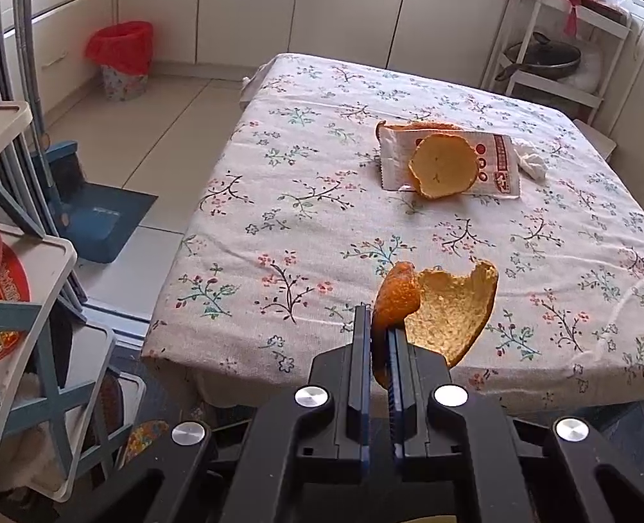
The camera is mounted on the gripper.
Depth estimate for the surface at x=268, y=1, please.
around 116.4 cm
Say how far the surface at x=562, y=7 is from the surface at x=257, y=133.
around 105.1 cm
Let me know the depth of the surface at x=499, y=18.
around 108.5 cm
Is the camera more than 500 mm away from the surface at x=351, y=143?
no
